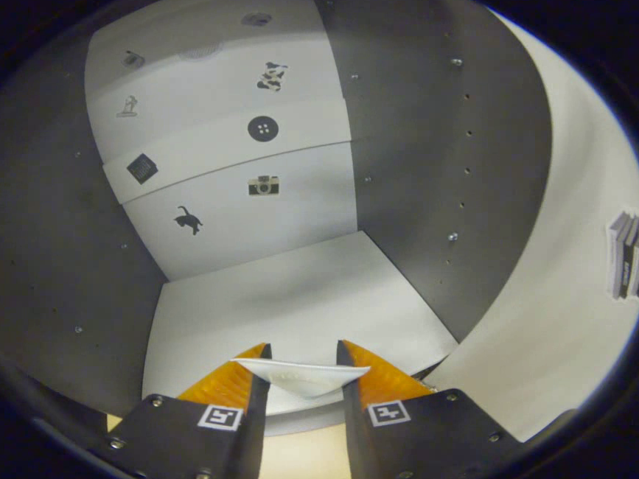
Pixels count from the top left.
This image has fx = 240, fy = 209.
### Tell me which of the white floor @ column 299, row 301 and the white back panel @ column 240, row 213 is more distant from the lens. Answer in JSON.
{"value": "white back panel"}

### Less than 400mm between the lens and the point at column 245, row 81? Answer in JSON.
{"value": true}

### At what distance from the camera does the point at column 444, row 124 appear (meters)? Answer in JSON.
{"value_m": 0.14}

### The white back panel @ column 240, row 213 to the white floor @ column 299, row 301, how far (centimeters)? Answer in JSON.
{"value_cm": 16}

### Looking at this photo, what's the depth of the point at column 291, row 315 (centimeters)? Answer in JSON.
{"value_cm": 25}

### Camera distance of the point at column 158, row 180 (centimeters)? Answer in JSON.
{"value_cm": 26}

